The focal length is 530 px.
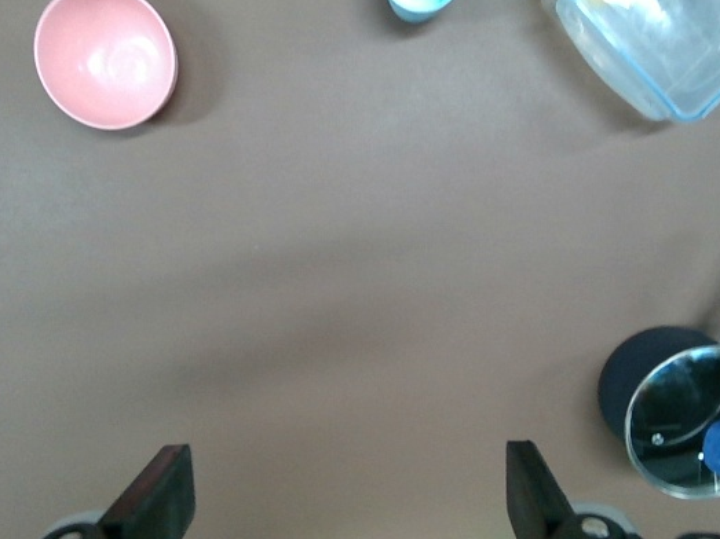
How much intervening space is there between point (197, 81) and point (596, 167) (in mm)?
443

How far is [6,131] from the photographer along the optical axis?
58.7cm

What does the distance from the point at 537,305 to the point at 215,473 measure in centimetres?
43.8

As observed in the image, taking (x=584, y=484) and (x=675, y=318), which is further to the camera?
(x=584, y=484)

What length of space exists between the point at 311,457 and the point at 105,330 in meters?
0.28

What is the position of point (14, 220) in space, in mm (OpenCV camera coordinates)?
(-384, -55, 607)

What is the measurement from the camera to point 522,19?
54.3cm

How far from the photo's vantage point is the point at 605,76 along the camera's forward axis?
1.695ft

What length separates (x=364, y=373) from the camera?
0.63 meters

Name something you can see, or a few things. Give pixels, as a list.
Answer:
- pot [705,420]

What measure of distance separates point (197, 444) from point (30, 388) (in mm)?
205

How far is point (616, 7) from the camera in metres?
0.48

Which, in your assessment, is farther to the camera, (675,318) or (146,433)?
(146,433)

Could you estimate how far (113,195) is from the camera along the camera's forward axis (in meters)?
0.60

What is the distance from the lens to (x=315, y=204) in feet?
1.94

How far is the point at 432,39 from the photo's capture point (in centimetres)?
55.1

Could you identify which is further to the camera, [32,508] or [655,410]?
[32,508]

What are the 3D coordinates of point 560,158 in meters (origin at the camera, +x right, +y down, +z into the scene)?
(0.221, -0.122, 0.572)
